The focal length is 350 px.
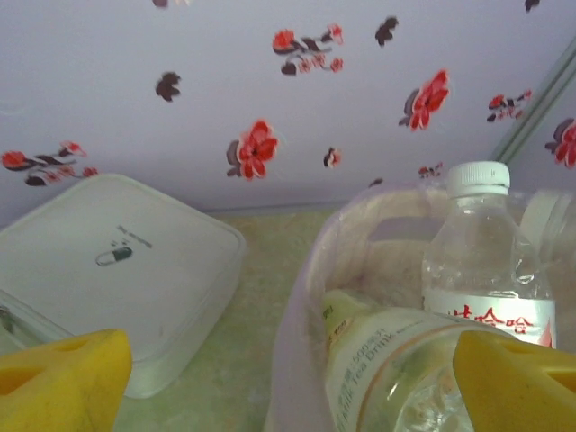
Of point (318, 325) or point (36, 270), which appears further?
point (36, 270)

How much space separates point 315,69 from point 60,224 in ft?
1.349

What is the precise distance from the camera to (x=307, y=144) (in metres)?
0.629

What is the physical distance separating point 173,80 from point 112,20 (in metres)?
0.097

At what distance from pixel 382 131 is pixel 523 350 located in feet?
2.074

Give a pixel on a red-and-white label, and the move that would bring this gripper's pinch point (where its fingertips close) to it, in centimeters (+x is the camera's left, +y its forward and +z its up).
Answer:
[490,312], offset (-11.3, 10.2, -2.5)

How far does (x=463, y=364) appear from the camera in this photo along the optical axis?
8.9 cm

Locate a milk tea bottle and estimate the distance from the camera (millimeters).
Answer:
(405, 369), 128 millimeters

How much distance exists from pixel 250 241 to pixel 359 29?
14.60 inches

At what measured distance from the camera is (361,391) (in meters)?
0.134

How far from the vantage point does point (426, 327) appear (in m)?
0.140

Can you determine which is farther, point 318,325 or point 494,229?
point 494,229

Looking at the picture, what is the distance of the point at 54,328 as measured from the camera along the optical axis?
34.4 centimetres

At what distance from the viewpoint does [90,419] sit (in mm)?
77

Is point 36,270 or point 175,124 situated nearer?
point 36,270

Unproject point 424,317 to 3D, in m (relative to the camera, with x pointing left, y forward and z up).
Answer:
(-0.058, 0.150, -0.043)

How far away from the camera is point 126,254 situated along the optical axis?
0.422 meters

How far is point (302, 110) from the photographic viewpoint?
57.9 cm

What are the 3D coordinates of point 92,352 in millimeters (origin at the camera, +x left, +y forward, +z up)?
(44, 78, -30)
